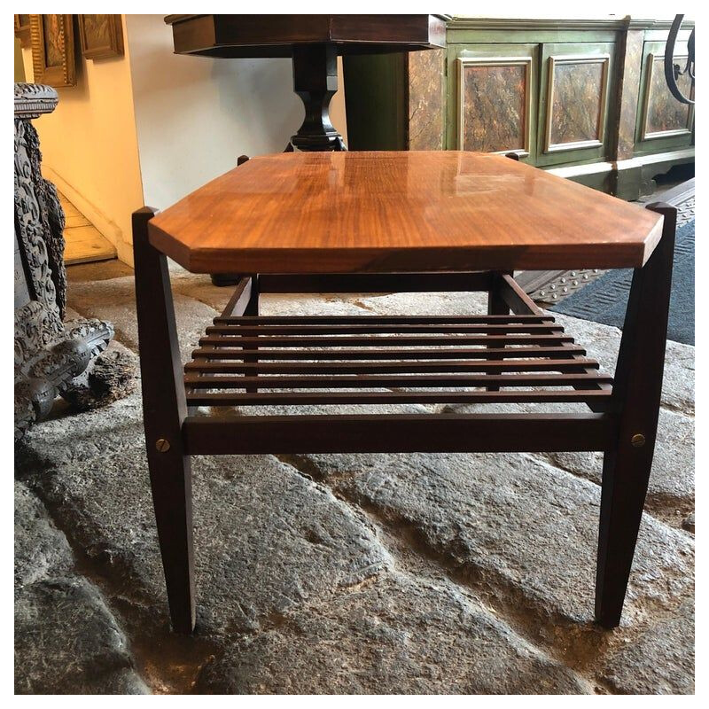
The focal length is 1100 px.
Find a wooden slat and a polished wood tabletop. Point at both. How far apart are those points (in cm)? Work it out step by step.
Wooden slat: at (402, 432), depth ≈ 100.0 cm
Polished wood tabletop: at (401, 218), depth ≈ 96.0 cm
Gap in the image plane ≈ 19.0 cm
Depth gap = 100.0 - 96.0 = 4.0 cm
Straight-line distance = √(gap in the image plane² + depth gap²) = √(19.0² + 4.0²) = 19.4 cm
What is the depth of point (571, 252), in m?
0.88
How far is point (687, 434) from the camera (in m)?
1.44
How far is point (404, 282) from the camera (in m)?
1.44
